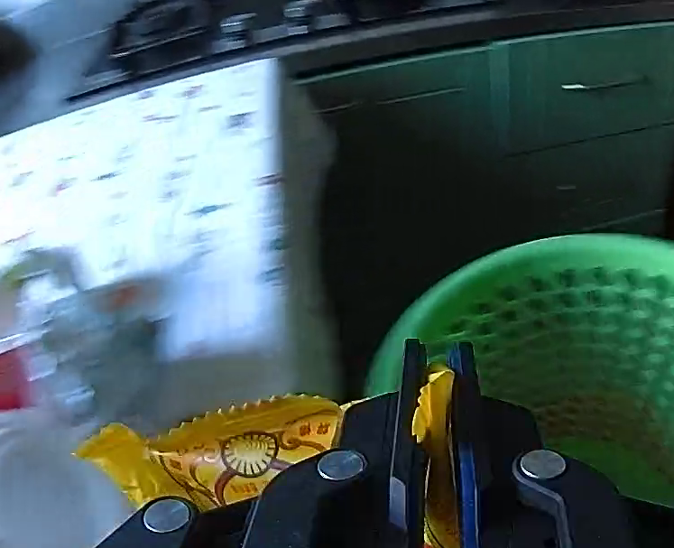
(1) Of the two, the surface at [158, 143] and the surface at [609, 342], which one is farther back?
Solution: the surface at [158, 143]
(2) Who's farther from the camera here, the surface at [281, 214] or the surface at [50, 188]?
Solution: the surface at [50, 188]
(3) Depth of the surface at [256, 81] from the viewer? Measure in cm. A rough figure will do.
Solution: 65 cm
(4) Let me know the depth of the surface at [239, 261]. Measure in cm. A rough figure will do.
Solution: 40 cm
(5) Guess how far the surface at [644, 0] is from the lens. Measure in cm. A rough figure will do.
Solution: 74 cm
